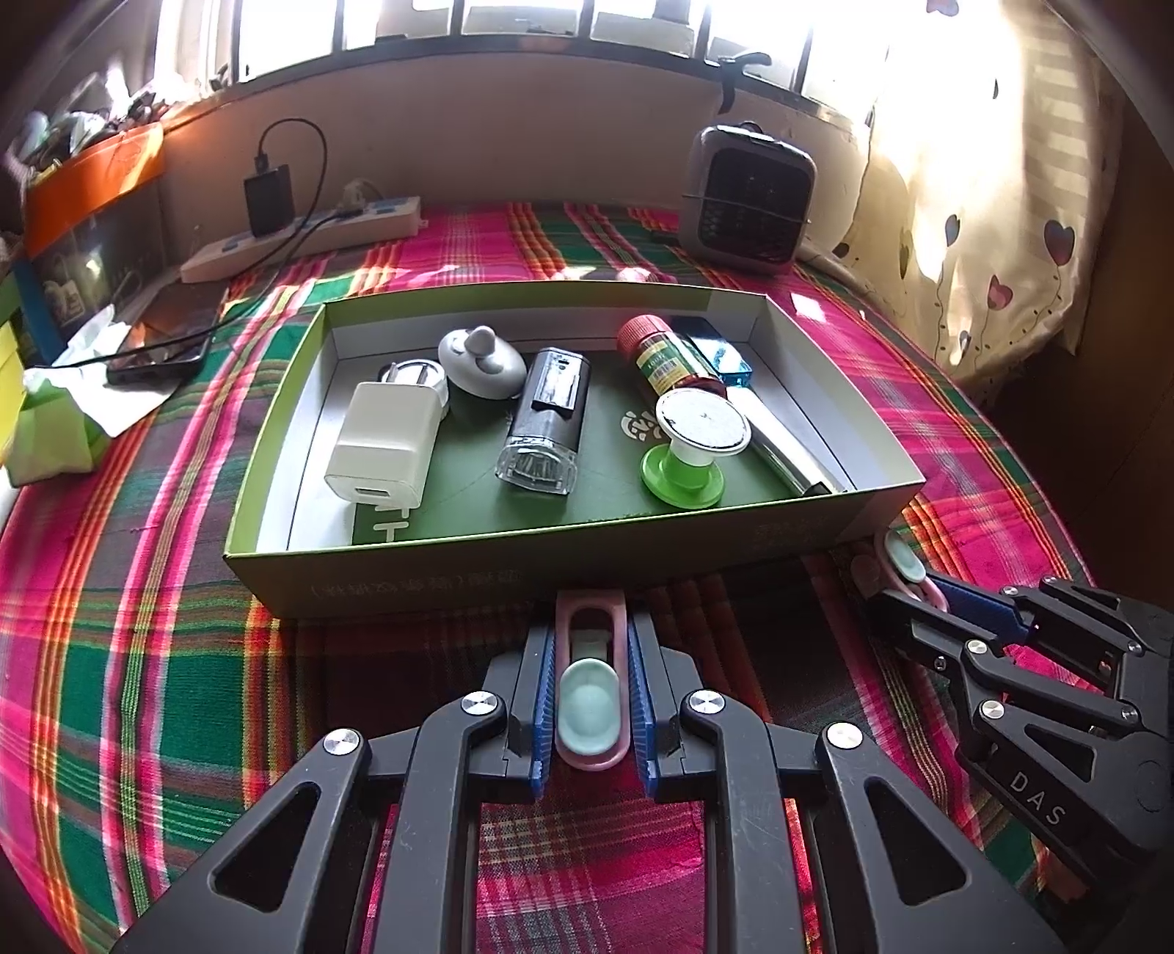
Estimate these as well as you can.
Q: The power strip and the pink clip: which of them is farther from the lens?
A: Farther: the power strip
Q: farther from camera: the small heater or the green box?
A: The small heater is deeper.
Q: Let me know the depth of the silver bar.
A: Around 178 mm.
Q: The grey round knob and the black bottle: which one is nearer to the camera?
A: The closer one is the black bottle.
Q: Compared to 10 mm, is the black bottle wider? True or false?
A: True.
